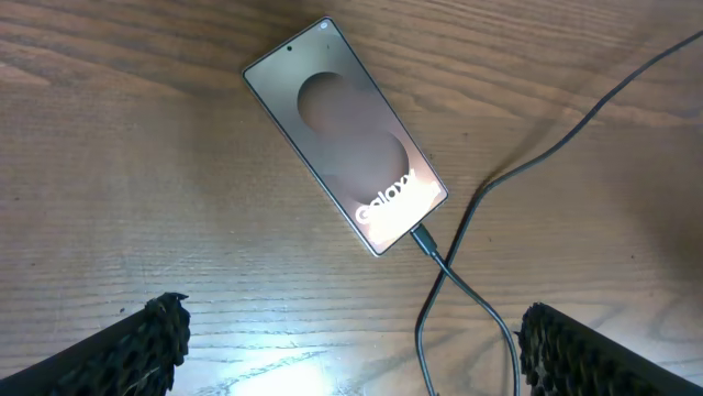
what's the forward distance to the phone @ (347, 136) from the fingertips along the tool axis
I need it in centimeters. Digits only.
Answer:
18.4
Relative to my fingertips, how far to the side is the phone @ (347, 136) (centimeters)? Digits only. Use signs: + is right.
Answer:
-0.4
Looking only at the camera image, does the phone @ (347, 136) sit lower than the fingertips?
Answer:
no
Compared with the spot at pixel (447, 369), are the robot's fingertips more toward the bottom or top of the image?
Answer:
top
